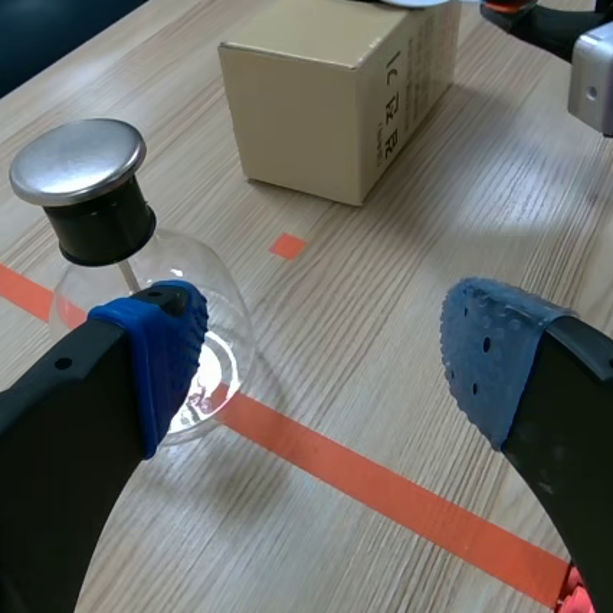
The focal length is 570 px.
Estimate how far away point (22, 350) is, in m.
0.343
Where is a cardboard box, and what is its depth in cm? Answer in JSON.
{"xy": [334, 79], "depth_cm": 32.0}
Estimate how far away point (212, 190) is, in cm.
41.8
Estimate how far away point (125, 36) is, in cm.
61.2
